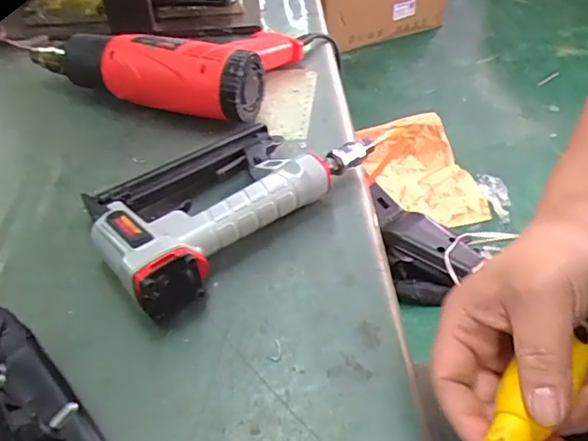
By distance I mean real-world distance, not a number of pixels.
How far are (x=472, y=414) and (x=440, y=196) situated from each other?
1324mm

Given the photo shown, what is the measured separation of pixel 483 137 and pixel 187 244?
167.1cm

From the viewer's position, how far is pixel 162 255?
351 millimetres

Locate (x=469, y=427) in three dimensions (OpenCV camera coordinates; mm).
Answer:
(93, 109, 280)

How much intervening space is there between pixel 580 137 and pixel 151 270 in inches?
11.65

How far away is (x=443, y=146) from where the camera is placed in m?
1.59

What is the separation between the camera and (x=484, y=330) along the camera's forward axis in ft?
0.99

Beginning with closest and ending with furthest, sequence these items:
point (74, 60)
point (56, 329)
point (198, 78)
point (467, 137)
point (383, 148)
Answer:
point (56, 329), point (198, 78), point (74, 60), point (383, 148), point (467, 137)

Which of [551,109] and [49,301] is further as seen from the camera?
[551,109]

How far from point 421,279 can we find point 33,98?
989mm

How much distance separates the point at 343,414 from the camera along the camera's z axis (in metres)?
0.32

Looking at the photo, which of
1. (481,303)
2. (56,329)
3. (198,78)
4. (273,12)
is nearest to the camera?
(481,303)

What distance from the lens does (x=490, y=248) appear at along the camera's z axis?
1.41 m

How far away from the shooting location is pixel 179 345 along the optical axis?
1.160 ft

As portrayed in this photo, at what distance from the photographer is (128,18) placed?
699mm

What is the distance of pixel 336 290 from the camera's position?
0.39 m

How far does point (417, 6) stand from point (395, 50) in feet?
0.71

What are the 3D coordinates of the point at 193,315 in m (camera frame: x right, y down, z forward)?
(-0.071, 0.067, 0.373)

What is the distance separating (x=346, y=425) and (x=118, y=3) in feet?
1.97

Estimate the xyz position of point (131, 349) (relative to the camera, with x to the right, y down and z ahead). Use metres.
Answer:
(-0.109, 0.087, 0.356)

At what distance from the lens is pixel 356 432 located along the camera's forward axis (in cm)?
30.8

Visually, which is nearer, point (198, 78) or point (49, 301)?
point (49, 301)

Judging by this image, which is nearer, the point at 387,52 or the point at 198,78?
the point at 198,78
